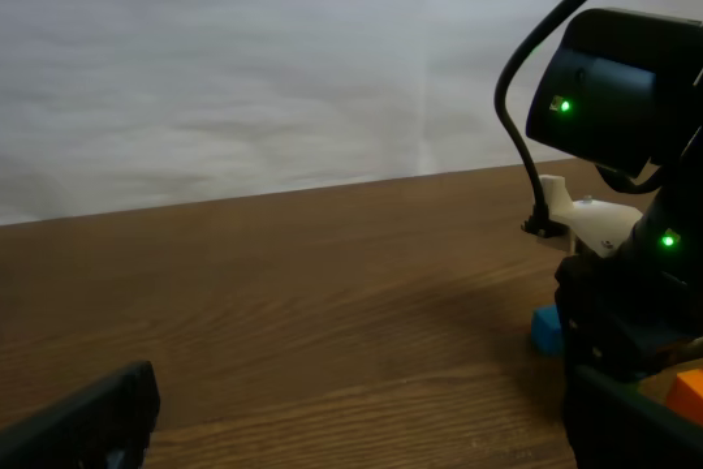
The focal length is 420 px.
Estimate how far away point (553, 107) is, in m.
0.195
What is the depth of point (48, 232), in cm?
54.3
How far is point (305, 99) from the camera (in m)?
0.584
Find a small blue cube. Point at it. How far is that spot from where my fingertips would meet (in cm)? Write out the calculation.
Where the fingertips would meet: at (356, 391), depth ≈ 9.6 cm
Small blue cube: at (548, 339), depth ≈ 33.5 cm
Ahead = object depth - fingertip depth = 33.5 - 9.6 = 23.9 cm
Right of the fingertips ≈ 15.4 cm
Down from the fingertips ≈ 4.7 cm
Total distance = sqrt(ahead^2 + right^2 + down^2) = sqrt(23.9^2 + 15.4^2 + 4.7^2) = 28.8 cm
